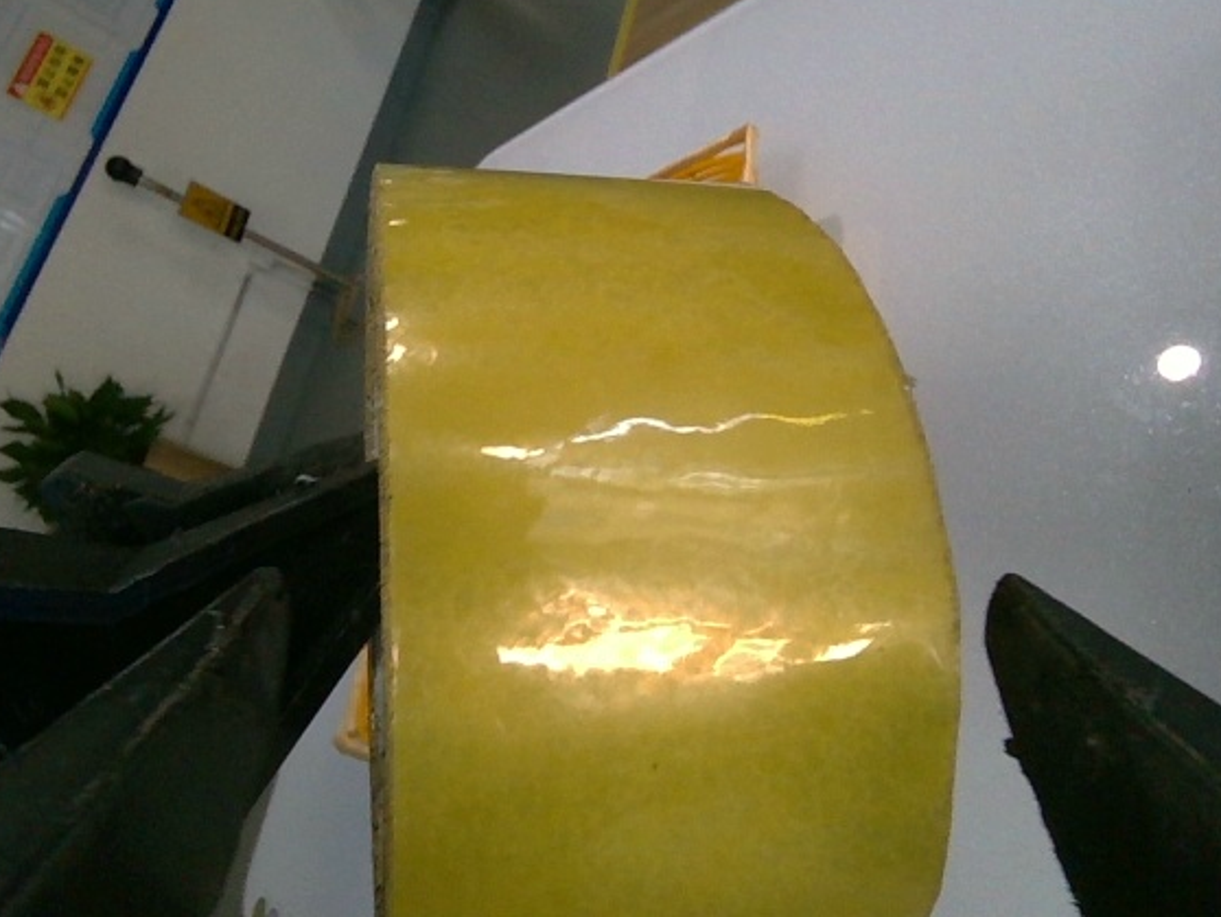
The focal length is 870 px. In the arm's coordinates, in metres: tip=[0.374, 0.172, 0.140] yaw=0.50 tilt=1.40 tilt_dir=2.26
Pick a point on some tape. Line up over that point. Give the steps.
Tape: at (633, 546)
Going straight down, the gripper lands at: (634, 596)
Error right in the picture ~ 0.013 m
Error up in the picture ~ -0.007 m, ignoring height (the point only appears above the landing spot because of the viewpoint)
Picture right, in the arm's axes = (cos(yaw), sin(yaw)) = (cos(0.50), sin(0.50)) = (0.878, 0.479)
Picture up, in the arm's axes = (-sin(yaw), cos(yaw)) = (-0.479, 0.878)
Move = error right * picture right + error up * picture up = 0.013 * (0.878, 0.479) + (-0.007) * (-0.479, 0.878) = (0.015, 0.000) m
Goal = tip + move = (0.374, 0.172) + (0.015, 0.000) = (0.389, 0.172) m
Distance to move = sqrt(0.015**2 + 0.000**2) = 0.015 m
Already lined up (within 0.02 m)? 0.015 < 0.02, so yes
